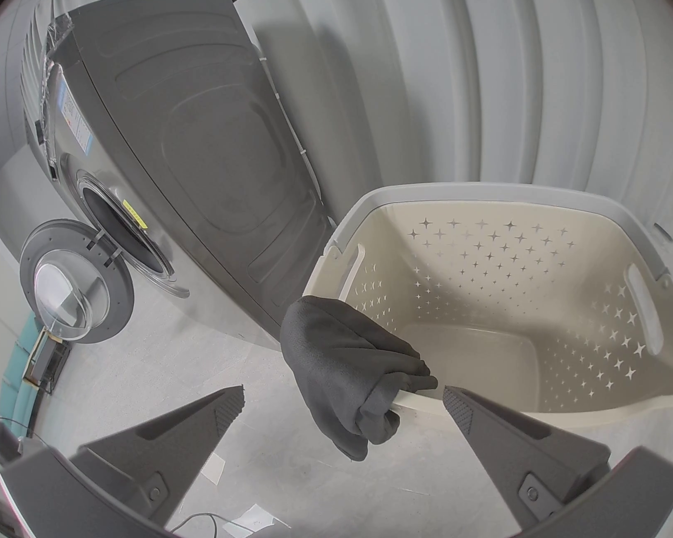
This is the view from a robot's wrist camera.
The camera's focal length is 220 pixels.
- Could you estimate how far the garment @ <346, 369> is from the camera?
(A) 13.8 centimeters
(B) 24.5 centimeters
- (A) 13.8 centimeters
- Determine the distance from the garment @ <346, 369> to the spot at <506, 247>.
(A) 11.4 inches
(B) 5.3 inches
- (A) 11.4 inches
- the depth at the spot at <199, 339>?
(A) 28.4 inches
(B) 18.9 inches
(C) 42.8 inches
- (A) 28.4 inches
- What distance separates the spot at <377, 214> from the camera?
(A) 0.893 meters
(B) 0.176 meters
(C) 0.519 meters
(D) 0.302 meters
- (D) 0.302 meters
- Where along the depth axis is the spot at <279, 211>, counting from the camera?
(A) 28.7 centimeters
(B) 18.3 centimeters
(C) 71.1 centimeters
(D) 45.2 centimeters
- (D) 45.2 centimeters
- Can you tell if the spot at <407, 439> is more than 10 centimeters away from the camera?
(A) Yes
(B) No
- (A) Yes
